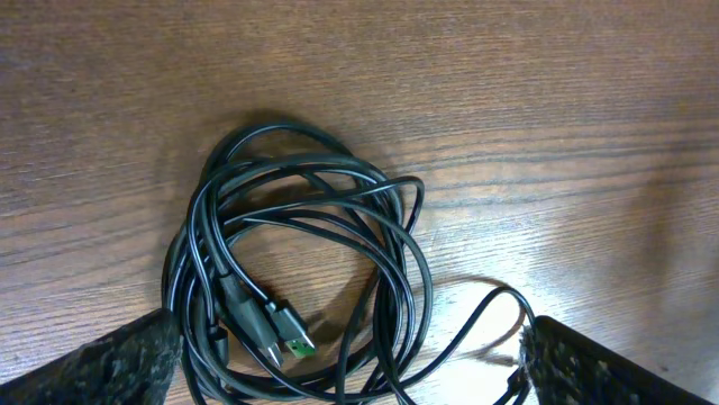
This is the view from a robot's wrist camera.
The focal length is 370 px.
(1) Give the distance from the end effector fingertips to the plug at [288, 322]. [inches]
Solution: I'd put it at 2.9in.
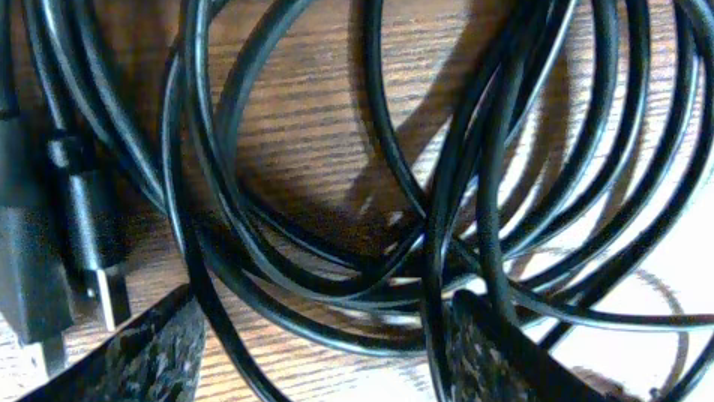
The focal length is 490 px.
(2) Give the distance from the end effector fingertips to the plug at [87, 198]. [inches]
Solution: I'd put it at 1.9in.
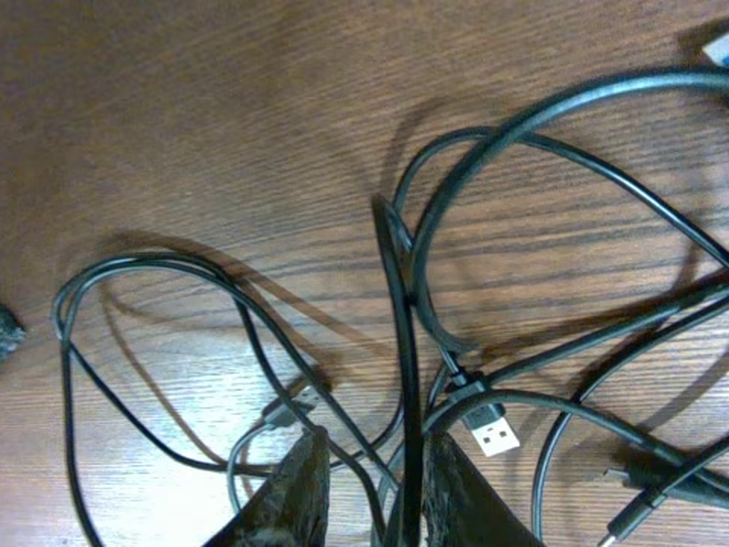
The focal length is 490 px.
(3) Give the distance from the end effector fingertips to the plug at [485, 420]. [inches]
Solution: I'd put it at 3.7in.
